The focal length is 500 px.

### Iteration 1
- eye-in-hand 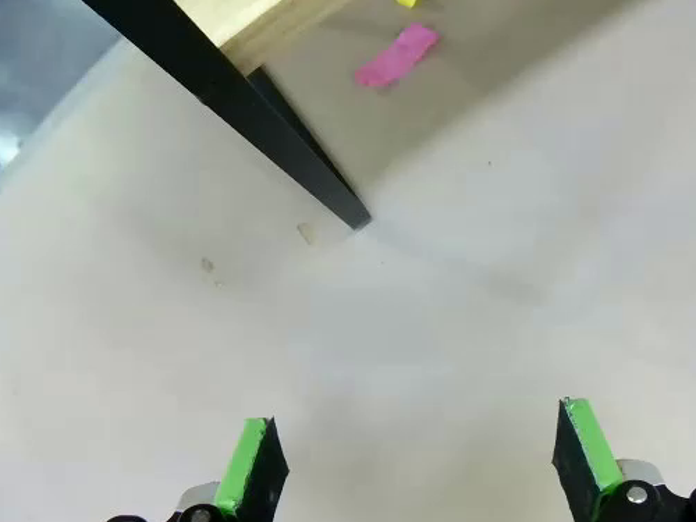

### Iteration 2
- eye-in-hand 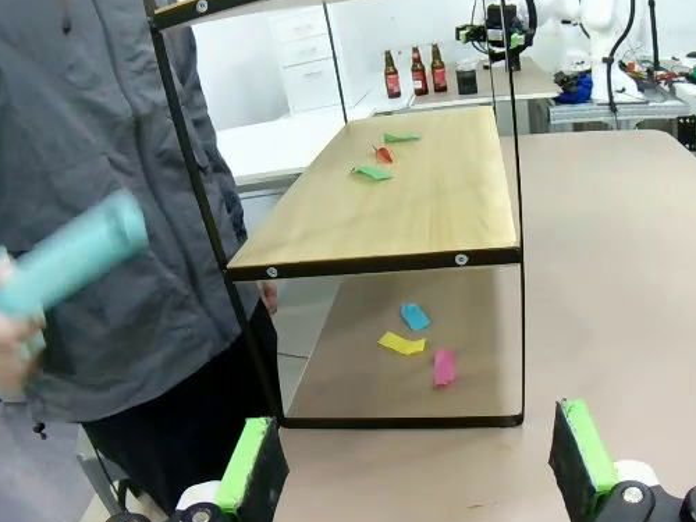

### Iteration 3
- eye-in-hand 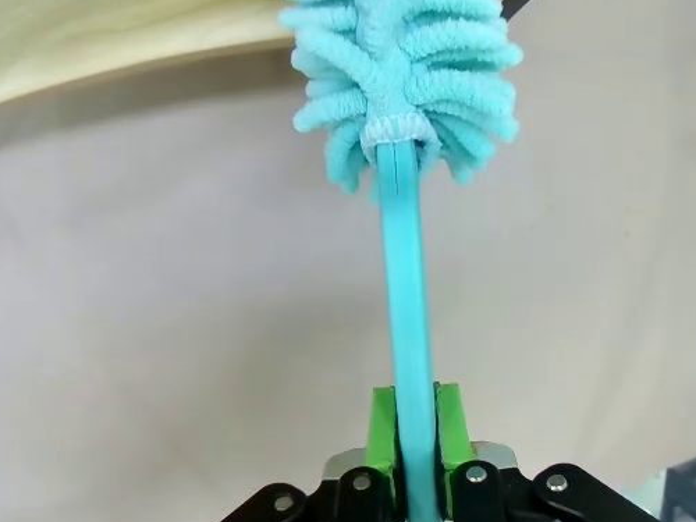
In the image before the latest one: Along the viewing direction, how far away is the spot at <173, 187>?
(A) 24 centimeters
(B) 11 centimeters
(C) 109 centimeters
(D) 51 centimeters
(D) 51 centimeters

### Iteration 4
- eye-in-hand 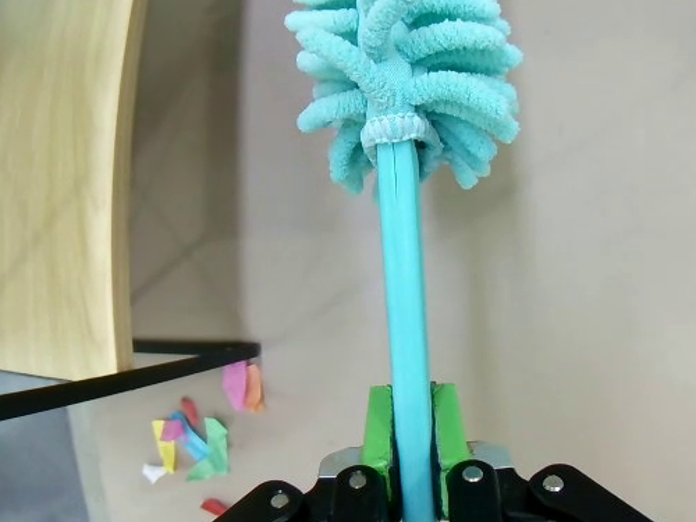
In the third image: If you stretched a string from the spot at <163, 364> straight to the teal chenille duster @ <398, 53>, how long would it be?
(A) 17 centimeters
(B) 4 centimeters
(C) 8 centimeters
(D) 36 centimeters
(D) 36 centimeters
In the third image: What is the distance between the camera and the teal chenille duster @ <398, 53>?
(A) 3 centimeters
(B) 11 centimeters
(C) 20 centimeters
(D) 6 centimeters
(B) 11 centimeters
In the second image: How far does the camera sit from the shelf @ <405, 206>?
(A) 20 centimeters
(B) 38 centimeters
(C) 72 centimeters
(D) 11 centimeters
(B) 38 centimeters
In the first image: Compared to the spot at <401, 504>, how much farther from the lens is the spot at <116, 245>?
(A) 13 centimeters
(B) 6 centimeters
(B) 6 centimeters
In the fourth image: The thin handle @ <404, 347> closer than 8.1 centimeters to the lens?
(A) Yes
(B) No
(B) No
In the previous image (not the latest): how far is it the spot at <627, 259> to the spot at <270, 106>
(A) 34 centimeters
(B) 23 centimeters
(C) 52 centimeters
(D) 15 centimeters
(A) 34 centimeters
